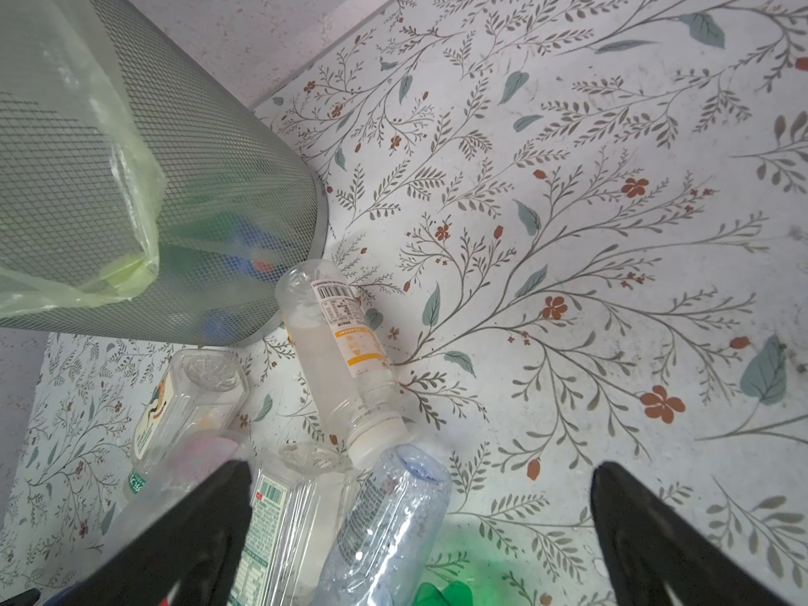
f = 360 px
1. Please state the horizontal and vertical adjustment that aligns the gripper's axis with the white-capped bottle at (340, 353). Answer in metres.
left by 0.05 metres, then down by 0.06 metres
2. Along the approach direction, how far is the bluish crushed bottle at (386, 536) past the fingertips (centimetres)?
5 centimetres
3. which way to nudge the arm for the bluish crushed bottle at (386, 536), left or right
left
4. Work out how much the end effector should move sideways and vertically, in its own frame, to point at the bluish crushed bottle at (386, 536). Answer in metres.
left by 0.02 metres, then down by 0.12 metres
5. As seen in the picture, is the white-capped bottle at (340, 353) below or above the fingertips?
above
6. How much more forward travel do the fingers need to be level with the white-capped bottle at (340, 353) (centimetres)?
13 centimetres
